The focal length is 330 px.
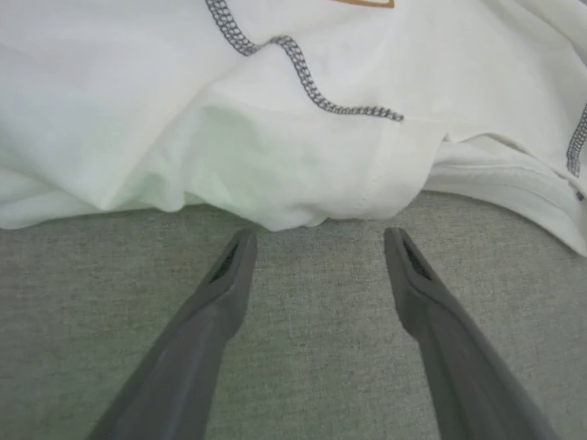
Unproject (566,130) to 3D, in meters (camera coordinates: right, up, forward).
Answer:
(0.159, 0.053, 0.179)

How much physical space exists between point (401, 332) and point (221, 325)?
0.080 metres

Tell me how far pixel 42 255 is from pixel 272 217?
0.247 ft

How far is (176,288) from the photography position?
11.4 cm

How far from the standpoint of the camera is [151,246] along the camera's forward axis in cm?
11.5

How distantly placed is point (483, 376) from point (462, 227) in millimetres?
108

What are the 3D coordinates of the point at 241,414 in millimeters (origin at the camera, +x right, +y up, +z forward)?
(-17, -64, 108)

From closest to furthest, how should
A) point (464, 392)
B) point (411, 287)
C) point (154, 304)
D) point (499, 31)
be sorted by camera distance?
point (464, 392) → point (411, 287) → point (154, 304) → point (499, 31)

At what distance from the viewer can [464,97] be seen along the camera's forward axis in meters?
0.167

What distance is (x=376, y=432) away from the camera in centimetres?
11.8

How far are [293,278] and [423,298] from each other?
0.180 ft

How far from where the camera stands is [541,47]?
186mm

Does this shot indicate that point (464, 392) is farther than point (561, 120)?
No

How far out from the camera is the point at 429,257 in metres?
0.144

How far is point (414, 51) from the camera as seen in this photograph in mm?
165

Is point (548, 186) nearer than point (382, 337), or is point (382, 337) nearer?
point (382, 337)

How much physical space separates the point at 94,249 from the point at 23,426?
0.054 m

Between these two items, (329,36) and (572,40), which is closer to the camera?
(329,36)

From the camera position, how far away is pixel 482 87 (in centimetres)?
17.2

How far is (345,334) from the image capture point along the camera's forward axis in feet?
0.406

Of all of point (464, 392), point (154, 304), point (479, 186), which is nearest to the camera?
point (464, 392)

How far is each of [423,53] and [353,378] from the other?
161mm

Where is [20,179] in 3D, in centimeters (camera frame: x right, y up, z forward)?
(-8.3, 1.2, 9.9)
